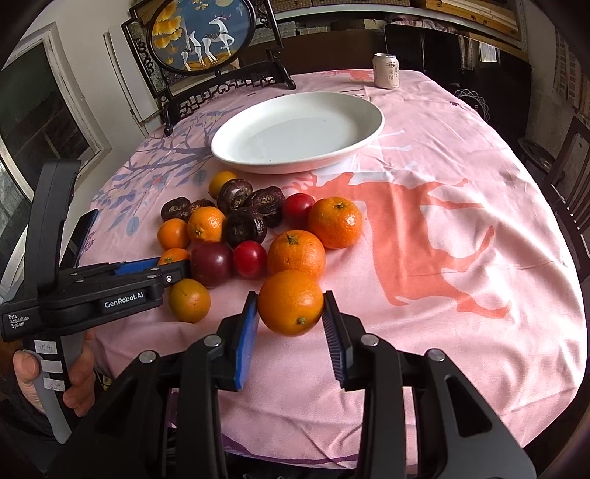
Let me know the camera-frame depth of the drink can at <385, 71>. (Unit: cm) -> Approximately 38.9 centimeters
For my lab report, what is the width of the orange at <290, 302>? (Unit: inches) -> Approximately 1.2 inches
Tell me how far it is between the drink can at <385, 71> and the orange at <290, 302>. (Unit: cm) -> Approximately 56.0 centimeters
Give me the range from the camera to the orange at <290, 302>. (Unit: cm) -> Approximately 10.1 centimeters
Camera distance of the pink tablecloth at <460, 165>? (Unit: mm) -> Approximately 217 millimeters
